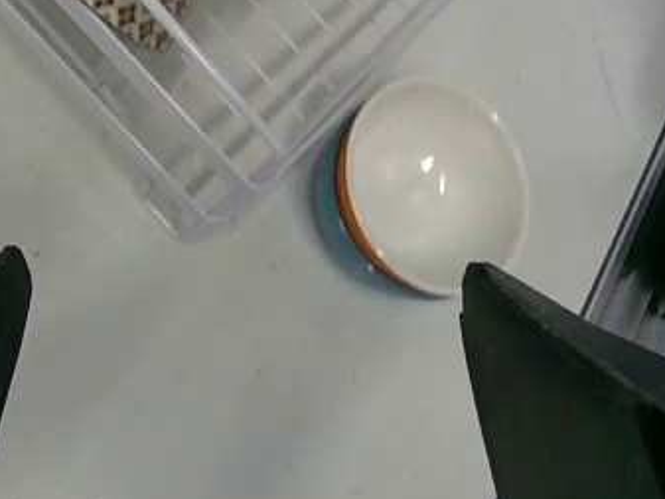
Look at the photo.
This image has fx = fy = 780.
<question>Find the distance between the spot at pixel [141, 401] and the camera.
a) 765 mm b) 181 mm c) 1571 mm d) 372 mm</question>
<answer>d)</answer>
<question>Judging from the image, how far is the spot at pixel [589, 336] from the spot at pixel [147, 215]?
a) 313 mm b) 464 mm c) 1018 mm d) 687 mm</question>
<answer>a)</answer>
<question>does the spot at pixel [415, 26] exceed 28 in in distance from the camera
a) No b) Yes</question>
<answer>a)</answer>
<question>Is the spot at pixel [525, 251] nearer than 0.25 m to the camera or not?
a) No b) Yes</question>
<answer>a)</answer>
